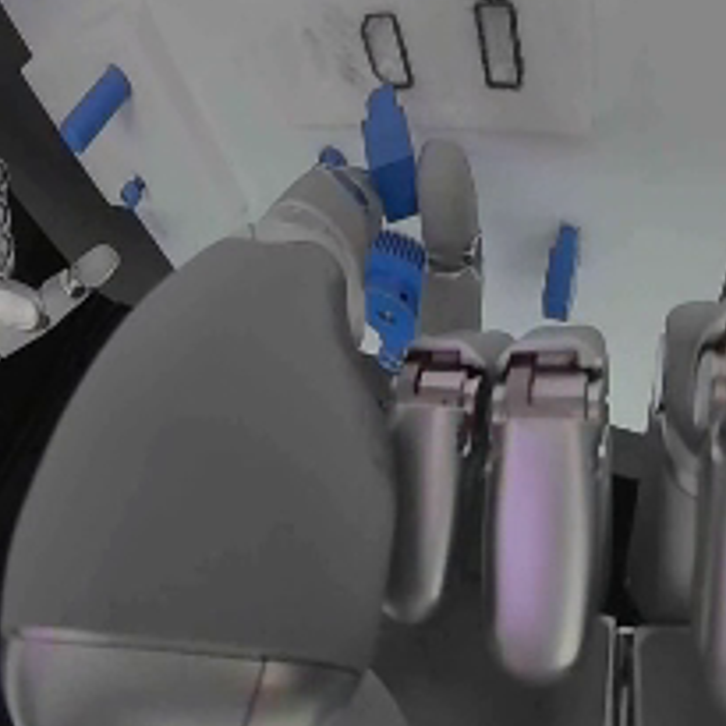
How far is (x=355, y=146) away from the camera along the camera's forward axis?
0.184 meters

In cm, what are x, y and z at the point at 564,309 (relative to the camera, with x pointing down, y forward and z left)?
(-1.4, 15.9, -7.1)

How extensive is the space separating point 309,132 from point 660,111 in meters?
0.136

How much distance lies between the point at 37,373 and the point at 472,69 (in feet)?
4.787

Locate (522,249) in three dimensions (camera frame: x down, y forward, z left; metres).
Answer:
(-0.036, 0.184, -0.065)

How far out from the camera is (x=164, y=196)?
0.265 m

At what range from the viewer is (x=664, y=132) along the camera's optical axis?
119 millimetres

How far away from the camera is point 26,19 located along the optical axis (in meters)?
0.220

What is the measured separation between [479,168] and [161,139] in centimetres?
16.4

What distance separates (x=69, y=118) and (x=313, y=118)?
0.389ft

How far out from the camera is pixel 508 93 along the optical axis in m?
0.128

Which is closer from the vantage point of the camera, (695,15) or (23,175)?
(695,15)

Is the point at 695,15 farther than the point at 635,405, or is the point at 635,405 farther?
the point at 635,405

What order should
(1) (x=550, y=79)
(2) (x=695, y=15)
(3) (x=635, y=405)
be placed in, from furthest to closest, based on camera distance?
(3) (x=635, y=405)
(1) (x=550, y=79)
(2) (x=695, y=15)

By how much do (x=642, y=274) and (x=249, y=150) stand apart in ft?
0.596

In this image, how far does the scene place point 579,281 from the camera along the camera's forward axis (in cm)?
18.2

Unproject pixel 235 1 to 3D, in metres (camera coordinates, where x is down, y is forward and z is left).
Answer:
(-0.105, 0.149, 0.047)

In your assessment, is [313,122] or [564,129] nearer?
[564,129]

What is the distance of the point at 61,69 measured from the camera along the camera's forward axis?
217 mm

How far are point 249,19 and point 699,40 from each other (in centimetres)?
14.5

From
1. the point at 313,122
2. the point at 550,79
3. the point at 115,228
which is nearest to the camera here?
the point at 550,79

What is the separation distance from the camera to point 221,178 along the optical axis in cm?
23.6

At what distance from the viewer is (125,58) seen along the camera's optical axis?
0.187 metres
